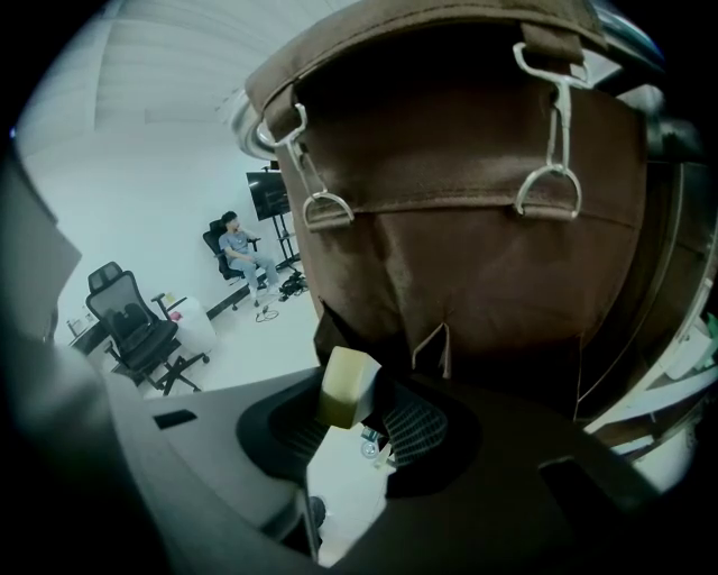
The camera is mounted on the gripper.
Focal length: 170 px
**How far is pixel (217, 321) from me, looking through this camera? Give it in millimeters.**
2093

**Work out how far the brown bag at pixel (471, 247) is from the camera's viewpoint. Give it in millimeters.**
78

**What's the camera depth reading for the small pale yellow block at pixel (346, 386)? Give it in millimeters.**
77

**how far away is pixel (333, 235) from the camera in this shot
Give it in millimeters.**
113

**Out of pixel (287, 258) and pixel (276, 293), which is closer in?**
pixel (276, 293)

